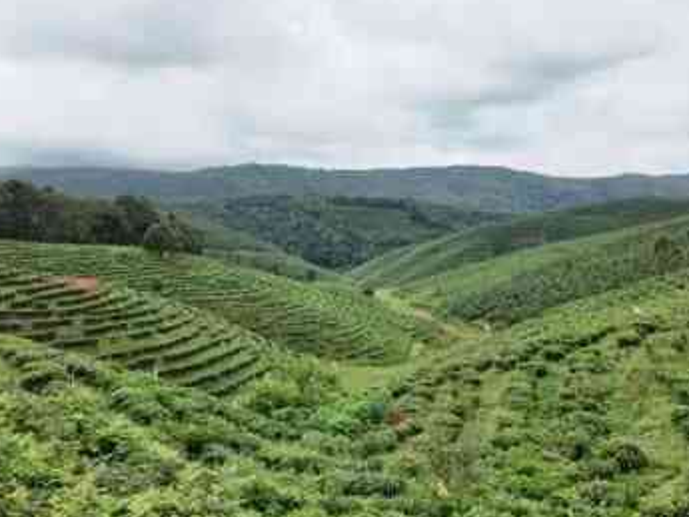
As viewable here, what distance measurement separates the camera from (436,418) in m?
22.1

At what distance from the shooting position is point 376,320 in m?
74.3

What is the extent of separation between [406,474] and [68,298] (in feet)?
94.8

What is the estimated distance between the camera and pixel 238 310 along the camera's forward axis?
191 ft

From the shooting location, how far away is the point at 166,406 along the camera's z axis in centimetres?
2156

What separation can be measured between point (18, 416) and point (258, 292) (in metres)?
51.1

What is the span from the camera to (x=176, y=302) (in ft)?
169

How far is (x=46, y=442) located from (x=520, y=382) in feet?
52.8

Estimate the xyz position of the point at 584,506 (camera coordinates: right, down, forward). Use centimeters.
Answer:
(494, 512, 1421)

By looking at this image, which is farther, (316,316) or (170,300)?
(316,316)

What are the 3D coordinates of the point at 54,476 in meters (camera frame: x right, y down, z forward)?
(-5.87, 4.42, 13.74)

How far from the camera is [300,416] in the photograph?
970 inches

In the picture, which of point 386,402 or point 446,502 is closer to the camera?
point 446,502

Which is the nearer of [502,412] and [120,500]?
[120,500]

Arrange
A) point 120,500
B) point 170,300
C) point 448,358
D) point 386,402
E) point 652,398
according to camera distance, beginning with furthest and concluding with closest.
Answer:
1. point 170,300
2. point 448,358
3. point 386,402
4. point 652,398
5. point 120,500

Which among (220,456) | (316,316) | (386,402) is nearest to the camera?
(220,456)

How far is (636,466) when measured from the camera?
16558 millimetres

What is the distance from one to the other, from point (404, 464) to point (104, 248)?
59.3m

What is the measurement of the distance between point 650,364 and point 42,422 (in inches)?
772

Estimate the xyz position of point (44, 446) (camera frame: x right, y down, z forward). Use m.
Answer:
(-6.74, 4.23, 15.26)

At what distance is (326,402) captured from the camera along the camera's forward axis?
27.9 meters

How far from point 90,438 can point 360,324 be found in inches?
2017

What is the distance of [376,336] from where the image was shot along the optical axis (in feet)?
207
